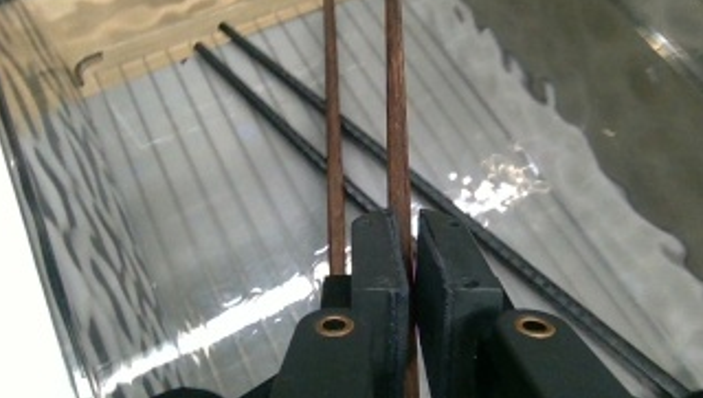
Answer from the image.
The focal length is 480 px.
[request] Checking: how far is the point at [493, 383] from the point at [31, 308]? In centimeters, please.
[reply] 15.9 cm
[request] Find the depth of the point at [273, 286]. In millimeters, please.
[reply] 165 mm
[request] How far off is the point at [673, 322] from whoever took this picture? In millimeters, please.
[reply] 164 mm
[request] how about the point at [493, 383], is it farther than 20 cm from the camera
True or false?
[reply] false
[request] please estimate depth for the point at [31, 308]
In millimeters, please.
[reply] 161 mm
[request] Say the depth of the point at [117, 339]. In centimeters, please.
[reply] 10.8 cm
